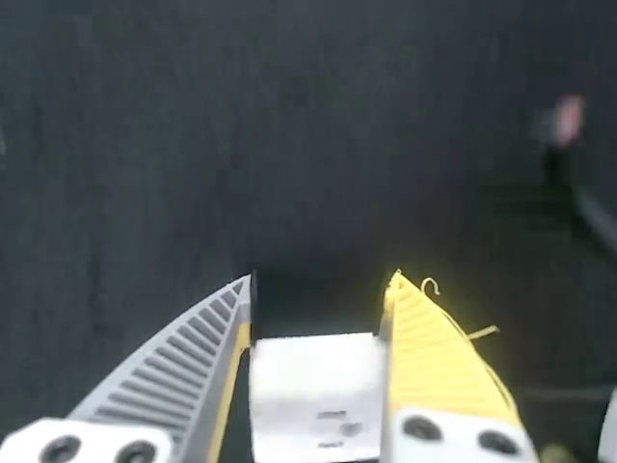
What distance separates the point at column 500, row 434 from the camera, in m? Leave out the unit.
0.072
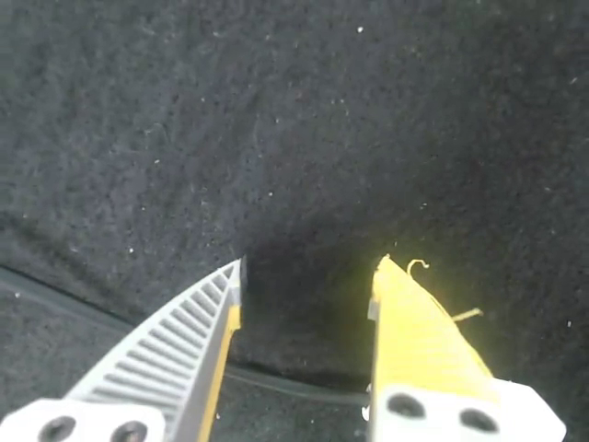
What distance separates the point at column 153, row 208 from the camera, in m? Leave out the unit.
0.122
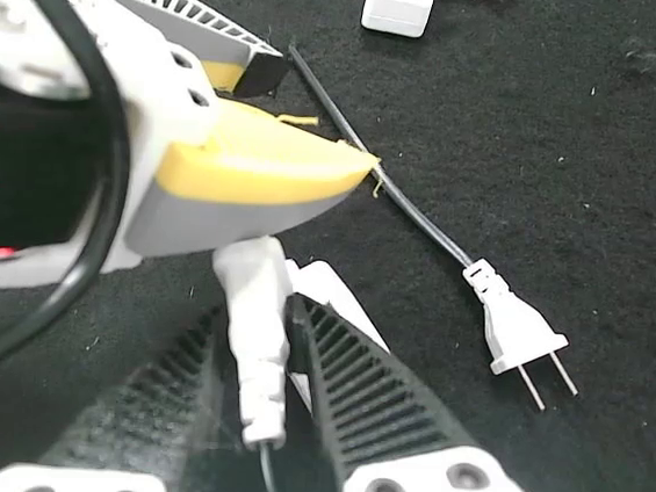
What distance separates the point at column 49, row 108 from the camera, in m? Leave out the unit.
0.071
